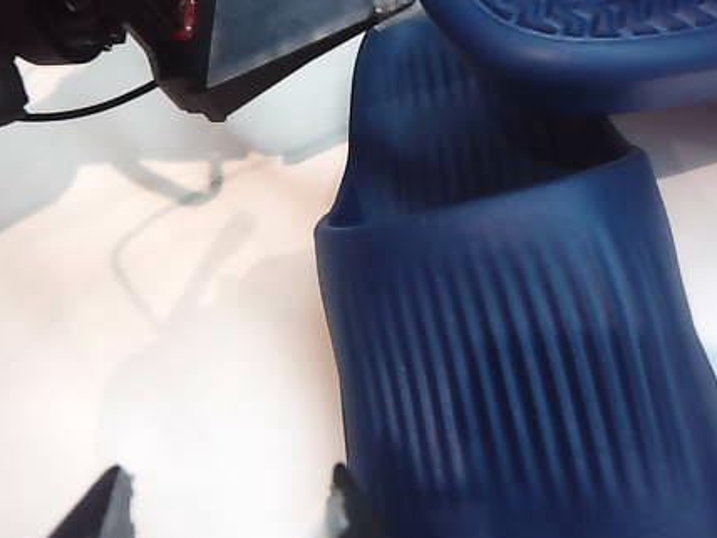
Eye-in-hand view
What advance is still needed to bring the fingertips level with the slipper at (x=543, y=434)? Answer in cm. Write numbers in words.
six centimetres
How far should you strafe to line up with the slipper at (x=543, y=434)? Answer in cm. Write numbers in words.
right: seven centimetres
